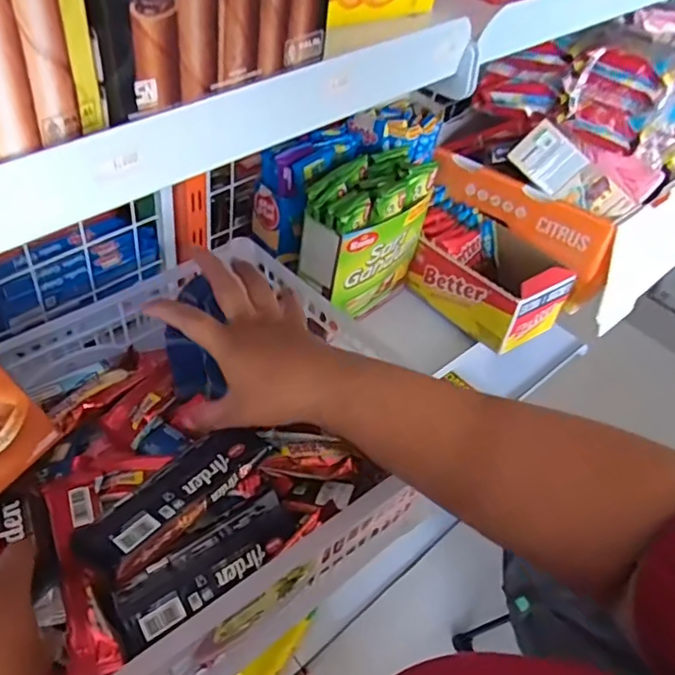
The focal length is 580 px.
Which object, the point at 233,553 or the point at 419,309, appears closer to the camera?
the point at 233,553

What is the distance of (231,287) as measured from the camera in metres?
0.446

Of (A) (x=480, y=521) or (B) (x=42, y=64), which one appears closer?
(B) (x=42, y=64)

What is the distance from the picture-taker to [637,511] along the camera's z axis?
35.0 centimetres

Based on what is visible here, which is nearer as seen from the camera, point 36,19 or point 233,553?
point 36,19

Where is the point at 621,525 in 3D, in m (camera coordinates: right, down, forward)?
(0.162, 0.110, 0.351)

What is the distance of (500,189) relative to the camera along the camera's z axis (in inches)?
31.12

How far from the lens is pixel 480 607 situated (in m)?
1.362

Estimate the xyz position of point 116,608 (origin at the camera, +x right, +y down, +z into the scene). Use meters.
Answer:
(-0.148, 0.182, 0.363)

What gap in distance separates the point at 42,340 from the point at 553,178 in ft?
2.029

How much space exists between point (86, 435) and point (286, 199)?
34.5cm

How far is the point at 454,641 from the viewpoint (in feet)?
4.486

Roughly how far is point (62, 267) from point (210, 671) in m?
0.452

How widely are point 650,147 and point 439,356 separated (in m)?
0.348

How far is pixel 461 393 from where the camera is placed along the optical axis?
0.389 meters

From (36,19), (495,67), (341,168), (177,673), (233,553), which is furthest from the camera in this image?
(495,67)

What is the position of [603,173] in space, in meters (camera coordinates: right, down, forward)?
(0.321, -0.197, 0.778)

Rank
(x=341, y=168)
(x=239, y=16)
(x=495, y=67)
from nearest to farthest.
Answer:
(x=239, y=16)
(x=341, y=168)
(x=495, y=67)

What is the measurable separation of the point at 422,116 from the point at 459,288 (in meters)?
0.224

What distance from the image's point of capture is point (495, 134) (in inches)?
33.25

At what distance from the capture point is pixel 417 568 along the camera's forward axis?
1377mm

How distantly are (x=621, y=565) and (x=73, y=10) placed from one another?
1.227ft

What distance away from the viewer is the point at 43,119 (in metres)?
0.194
